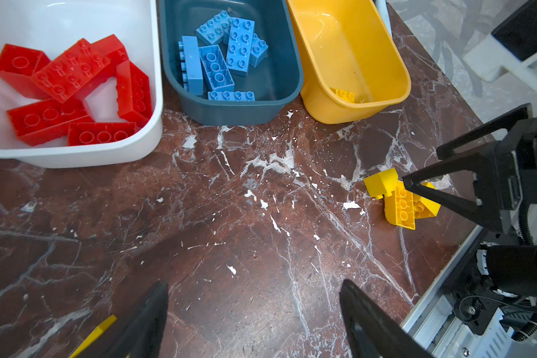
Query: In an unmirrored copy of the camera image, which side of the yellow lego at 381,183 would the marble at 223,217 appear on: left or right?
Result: left
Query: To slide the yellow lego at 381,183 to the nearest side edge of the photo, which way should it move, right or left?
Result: right
